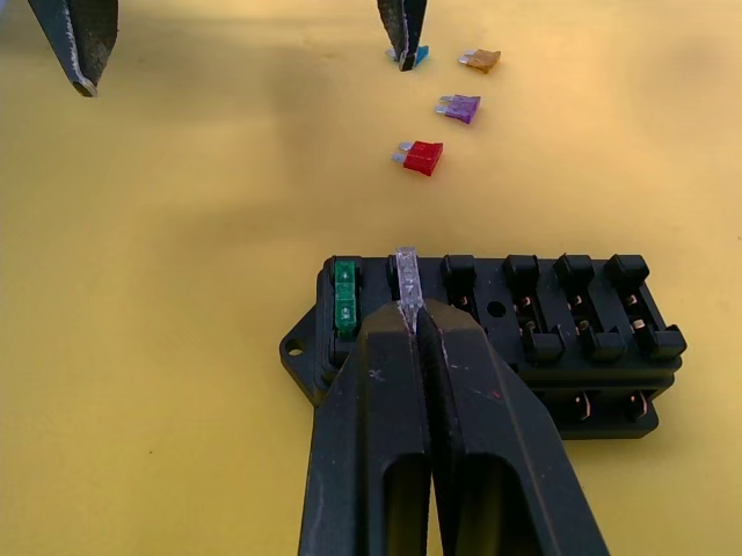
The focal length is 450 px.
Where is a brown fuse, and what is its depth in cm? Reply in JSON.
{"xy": [481, 58], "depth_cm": 25.0}
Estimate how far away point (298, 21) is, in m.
0.273
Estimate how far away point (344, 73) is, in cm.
24.1
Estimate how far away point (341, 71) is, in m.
0.242
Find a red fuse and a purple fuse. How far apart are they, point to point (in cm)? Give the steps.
Red fuse: pixel (421, 156), depth ~ 19.7 cm
Purple fuse: pixel (459, 109), depth ~ 22.2 cm
Offset in the image plane ~ 3.7 cm
Depth offset = 22.2 - 19.7 = 2.5 cm
Total distance = sqrt(offset in the image plane**2 + depth offset**2) = sqrt(3.7**2 + 2.5**2) = 4.5 cm
